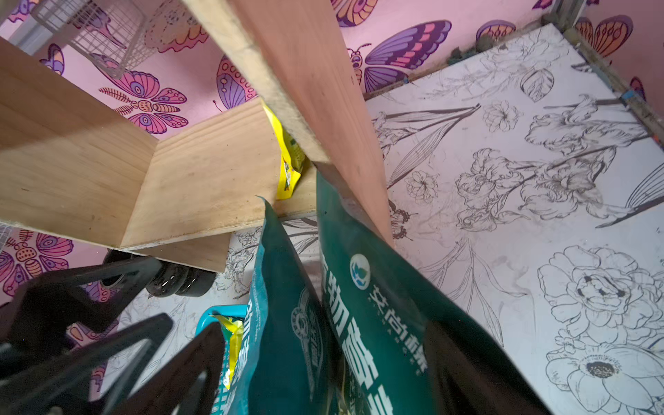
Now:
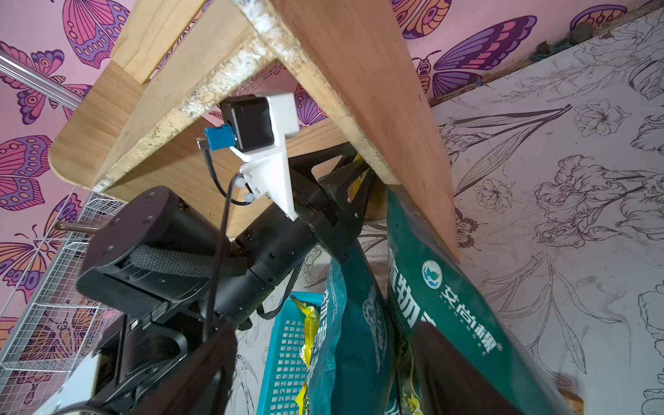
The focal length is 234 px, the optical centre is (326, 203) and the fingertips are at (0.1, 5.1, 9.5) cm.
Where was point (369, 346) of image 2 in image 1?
[299, 367]
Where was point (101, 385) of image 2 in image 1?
out of view
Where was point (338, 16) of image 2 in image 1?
out of view
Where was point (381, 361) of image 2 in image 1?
[315, 382]
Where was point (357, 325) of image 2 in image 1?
[280, 344]
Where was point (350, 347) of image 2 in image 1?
[272, 375]
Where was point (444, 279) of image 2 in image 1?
[373, 277]
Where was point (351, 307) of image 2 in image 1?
[274, 321]
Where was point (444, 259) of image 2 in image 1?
[375, 251]
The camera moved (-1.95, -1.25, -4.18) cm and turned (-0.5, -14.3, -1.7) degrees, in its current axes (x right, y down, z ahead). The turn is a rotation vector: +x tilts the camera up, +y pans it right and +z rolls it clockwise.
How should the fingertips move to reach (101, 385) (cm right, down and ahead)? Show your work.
In image 1: out of view, so can't triangulate
Depth by eye ≈ 16.7 cm
Right of the camera ≈ -16.1 cm
Down from the camera ≈ 12.2 cm
Offset = (right, down, depth) − fingertips = (-16.1, 12.2, 16.7) − (0.1, 5.1, 9.5) = (-16.2, 7.1, 7.2) cm
Between the fingers? no
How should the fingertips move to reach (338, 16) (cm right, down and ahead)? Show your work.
In image 1: out of view, so can't triangulate
Depth by eye ≈ 14.6 cm
Right of the camera ≈ 0.8 cm
Down from the camera ≈ -10.9 cm
Offset = (right, down, depth) − fingertips = (0.8, -10.9, 14.6) − (0.1, 5.1, 9.5) = (0.7, -16.0, 5.1) cm
Between the fingers? no
